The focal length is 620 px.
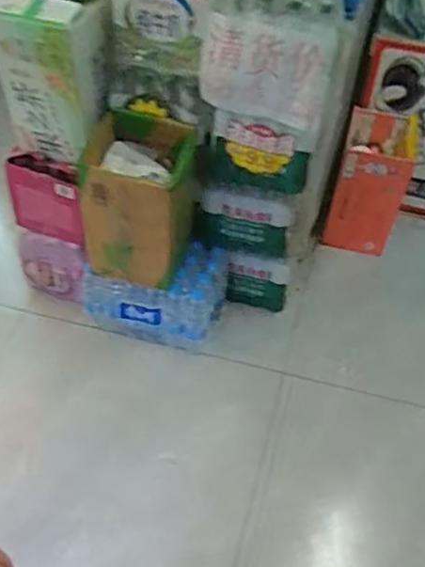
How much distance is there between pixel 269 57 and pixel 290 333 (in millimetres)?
761

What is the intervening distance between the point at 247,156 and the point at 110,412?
754 millimetres

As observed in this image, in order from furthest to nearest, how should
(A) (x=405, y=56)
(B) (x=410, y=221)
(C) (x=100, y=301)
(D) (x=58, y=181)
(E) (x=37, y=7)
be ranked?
(B) (x=410, y=221), (A) (x=405, y=56), (C) (x=100, y=301), (D) (x=58, y=181), (E) (x=37, y=7)

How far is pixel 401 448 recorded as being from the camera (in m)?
1.66

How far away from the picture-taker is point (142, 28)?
1443 millimetres

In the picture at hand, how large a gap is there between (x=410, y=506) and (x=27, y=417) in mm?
1037

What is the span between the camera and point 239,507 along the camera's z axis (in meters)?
1.44

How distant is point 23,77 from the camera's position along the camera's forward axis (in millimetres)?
1426

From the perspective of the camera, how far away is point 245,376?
68.43 inches

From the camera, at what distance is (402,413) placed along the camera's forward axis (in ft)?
5.64

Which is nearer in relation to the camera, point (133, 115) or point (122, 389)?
point (133, 115)

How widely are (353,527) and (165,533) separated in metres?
0.47

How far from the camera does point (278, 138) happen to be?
152.7 cm

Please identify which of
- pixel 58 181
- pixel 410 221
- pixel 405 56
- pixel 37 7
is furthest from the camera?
pixel 410 221

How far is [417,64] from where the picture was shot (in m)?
2.14

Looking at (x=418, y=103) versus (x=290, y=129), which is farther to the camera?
(x=418, y=103)

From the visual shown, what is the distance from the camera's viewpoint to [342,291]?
1948 mm

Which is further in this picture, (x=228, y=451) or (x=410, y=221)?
(x=410, y=221)

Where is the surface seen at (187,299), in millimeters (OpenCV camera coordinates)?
(-66, 45, 1643)

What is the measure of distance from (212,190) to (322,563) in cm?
95.1

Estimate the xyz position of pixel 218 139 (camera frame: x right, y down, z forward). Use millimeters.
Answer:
(14, -347, 1569)

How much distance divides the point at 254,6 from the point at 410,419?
1.12 metres

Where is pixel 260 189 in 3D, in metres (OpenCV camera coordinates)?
(0.124, -0.237, 1.632)
